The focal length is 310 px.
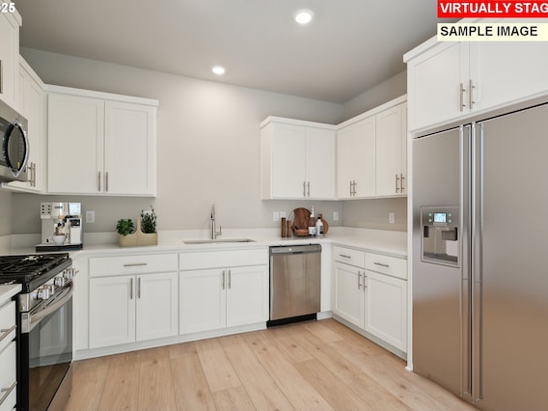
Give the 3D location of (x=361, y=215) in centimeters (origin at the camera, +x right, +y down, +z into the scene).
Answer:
(113, 13, 394)

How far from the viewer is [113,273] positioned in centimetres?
266

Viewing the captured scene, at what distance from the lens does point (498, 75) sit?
5.91ft

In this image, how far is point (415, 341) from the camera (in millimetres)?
2353

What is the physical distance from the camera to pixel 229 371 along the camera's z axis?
2406 millimetres

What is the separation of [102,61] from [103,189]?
54.2 inches

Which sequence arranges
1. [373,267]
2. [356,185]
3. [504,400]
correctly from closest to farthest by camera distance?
[504,400]
[373,267]
[356,185]

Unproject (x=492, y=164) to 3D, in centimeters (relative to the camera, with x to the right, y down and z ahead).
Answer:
(131, -25, 182)

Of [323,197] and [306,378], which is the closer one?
[306,378]

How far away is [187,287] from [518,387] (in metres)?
2.49

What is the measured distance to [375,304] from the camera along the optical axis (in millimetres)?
2815

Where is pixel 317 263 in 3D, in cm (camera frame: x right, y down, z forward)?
(49, 65, 344)

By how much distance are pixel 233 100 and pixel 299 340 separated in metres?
2.78

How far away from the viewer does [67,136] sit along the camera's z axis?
2.79m

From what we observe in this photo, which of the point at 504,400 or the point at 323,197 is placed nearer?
the point at 504,400

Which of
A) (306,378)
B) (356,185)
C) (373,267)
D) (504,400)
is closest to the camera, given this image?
(504,400)

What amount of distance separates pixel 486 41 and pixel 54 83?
3.64 metres

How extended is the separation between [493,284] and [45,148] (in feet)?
11.7

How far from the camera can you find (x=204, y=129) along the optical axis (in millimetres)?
3590

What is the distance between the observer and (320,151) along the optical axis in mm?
3854

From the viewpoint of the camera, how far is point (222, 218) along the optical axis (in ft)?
12.0

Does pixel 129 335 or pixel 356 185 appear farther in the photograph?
pixel 356 185

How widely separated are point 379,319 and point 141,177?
262 cm
